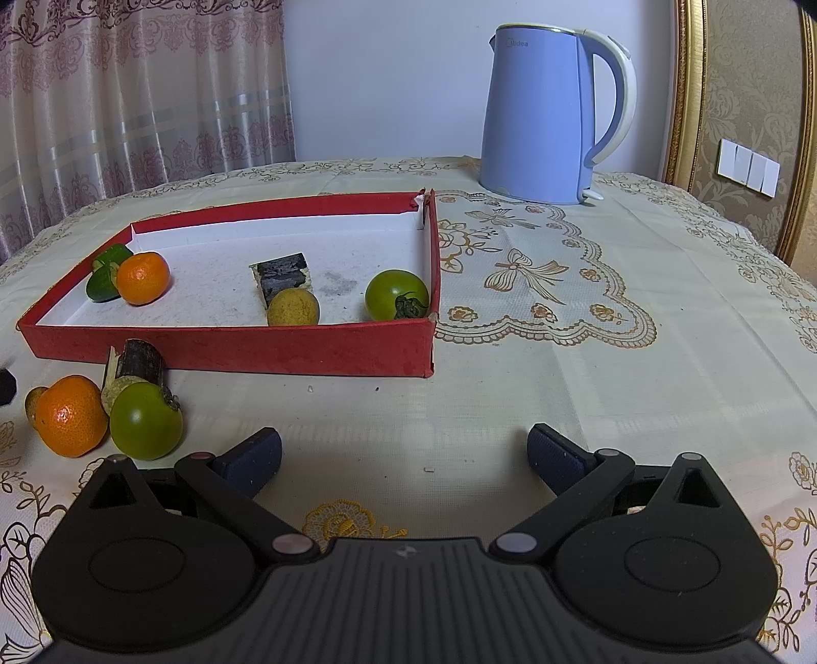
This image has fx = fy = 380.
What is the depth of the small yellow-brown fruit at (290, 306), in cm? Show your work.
Actual span ≈ 2.8 cm
Edges: (267, 307), (318, 306)
Apparent span = √((318 − 267)² + (307 − 306)²) = 51 px
Distance from the camera = focal length × actual span / apparent span = 380 × 2.8 / 51 = 20.9 cm
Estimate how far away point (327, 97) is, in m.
1.083
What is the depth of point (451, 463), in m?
0.147
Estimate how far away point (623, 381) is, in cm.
18.0
